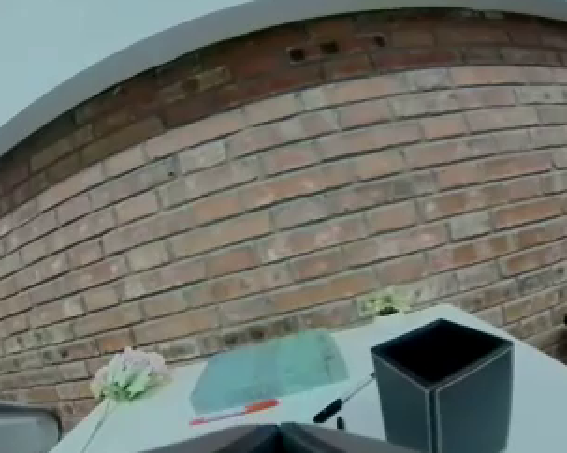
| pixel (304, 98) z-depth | 61.4 centimeters |
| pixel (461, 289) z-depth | 58.3 centimeters |
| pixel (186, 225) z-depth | 61.3 centimeters |
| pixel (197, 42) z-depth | 55.4 centimeters |
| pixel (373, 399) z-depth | 31.4 centimeters |
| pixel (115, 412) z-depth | 41.6 centimeters |
